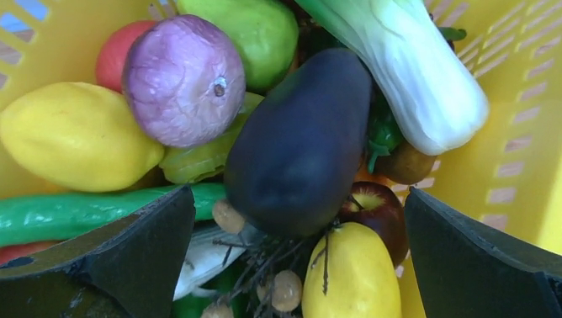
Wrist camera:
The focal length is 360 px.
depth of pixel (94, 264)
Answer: 79mm
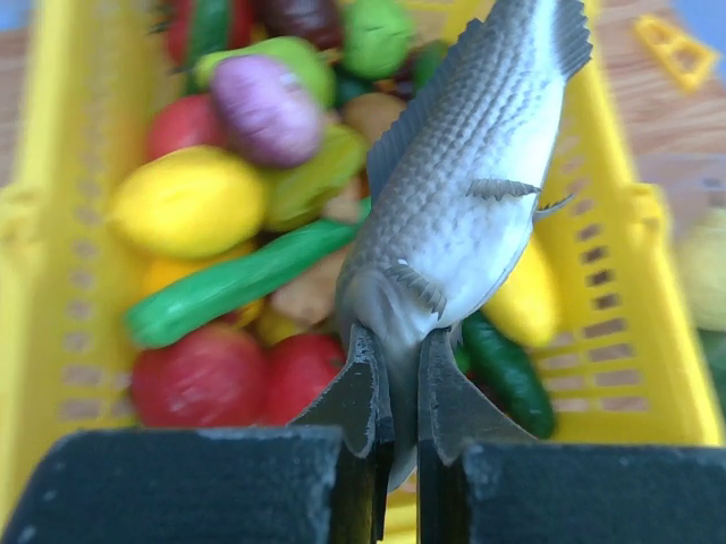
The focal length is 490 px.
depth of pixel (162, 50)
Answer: 397mm
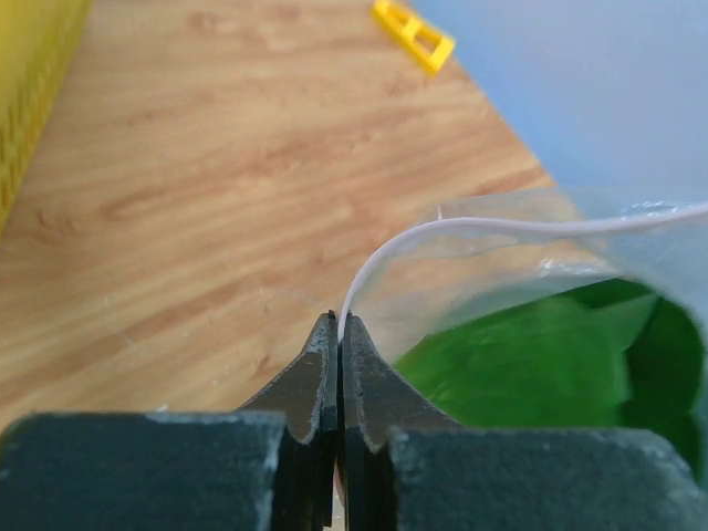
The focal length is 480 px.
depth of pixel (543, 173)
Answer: 669mm
